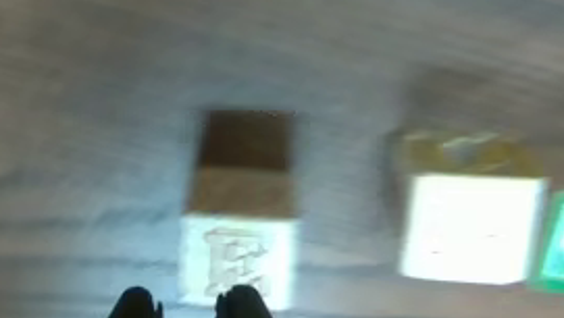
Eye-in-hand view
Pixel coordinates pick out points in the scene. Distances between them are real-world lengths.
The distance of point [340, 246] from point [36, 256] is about 9.9 centimetres.
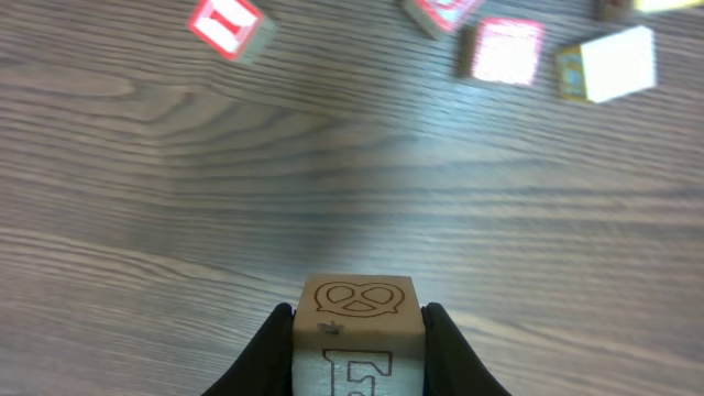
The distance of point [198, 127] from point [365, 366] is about 20.2 centimetres.
